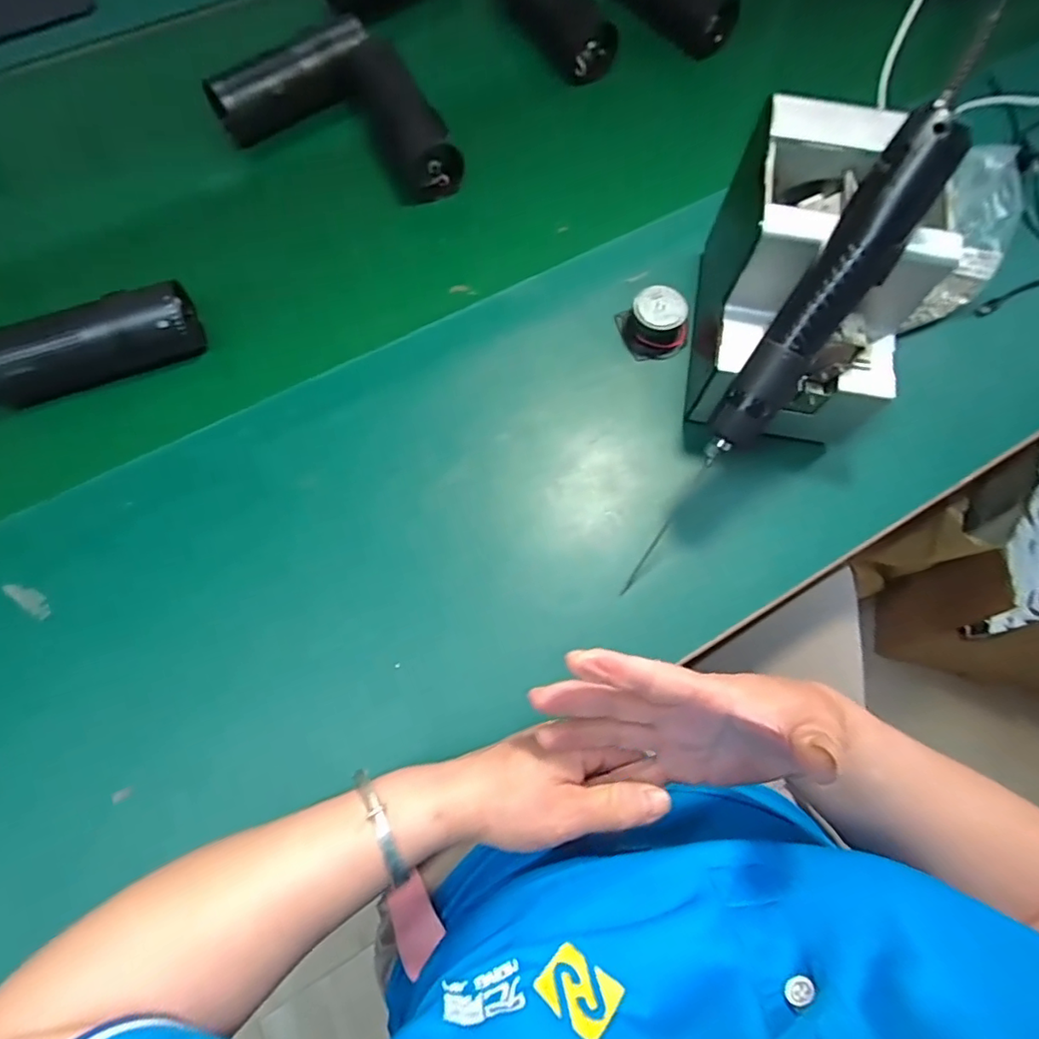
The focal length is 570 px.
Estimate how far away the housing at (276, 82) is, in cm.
55.8
